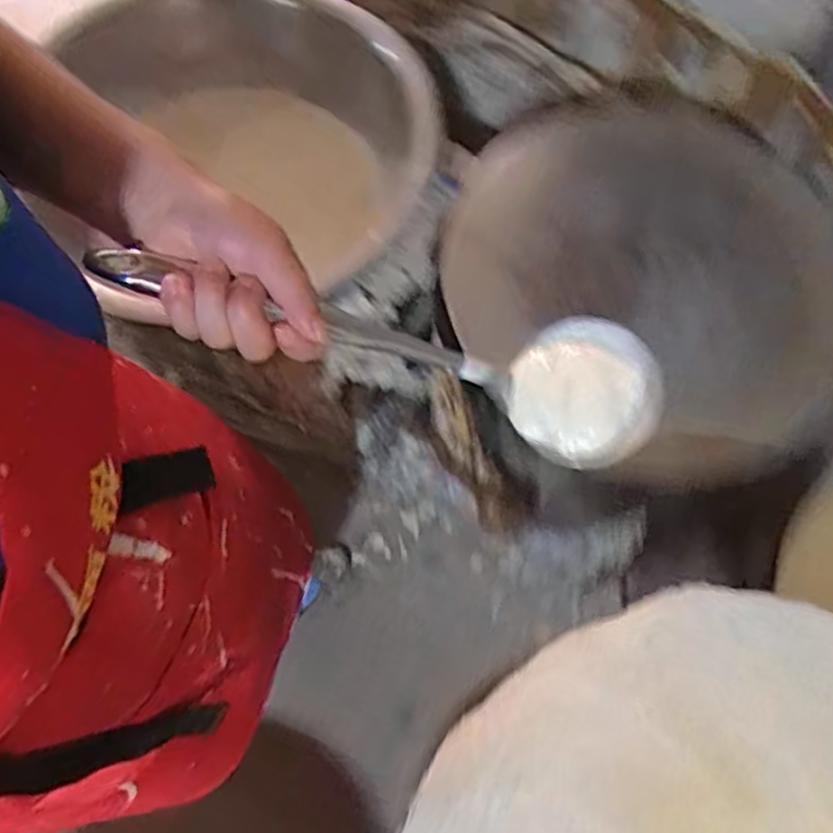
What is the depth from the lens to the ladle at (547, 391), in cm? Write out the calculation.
Edges: (89, 250), (650, 439)
Physical size across the line of sight ≈ 35.7 cm
Size in the image = √((650 − 89)² + (439 − 250)²) = 592 px
Focal length ≈ 720 px
Distance from the camera = focal length × physical size / size in the image = 720 × 35.7 / 592 = 43.4 cm
